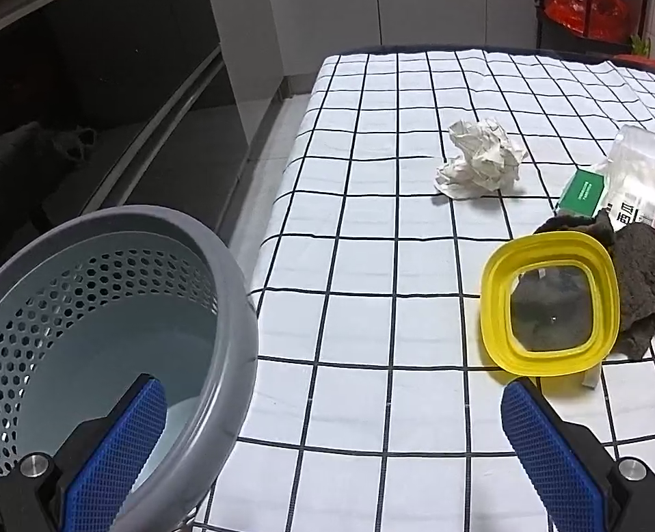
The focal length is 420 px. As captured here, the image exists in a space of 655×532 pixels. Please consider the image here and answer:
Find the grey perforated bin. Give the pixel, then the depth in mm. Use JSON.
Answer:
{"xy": [96, 365], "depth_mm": 366}

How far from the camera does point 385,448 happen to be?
0.182 meters

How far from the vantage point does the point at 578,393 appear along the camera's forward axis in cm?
18.1

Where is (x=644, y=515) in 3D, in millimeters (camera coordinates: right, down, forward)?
(56, 45, 48)

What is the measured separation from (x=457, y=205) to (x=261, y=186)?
2.794 ft

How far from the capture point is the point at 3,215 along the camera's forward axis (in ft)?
1.043

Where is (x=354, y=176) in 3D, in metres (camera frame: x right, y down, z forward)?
(0.021, -0.071, 0.327)

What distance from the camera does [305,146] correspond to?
36.0 cm

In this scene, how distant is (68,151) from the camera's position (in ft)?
1.349

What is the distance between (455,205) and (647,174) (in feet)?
0.526

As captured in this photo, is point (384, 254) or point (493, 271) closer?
point (493, 271)

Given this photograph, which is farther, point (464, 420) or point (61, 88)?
point (61, 88)

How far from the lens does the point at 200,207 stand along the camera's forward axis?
0.789 m

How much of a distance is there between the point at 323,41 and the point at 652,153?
128.6 centimetres

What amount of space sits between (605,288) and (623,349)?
4.8 centimetres

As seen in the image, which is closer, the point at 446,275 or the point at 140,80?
the point at 446,275

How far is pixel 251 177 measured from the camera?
3.579 ft

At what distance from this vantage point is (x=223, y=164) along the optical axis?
897mm
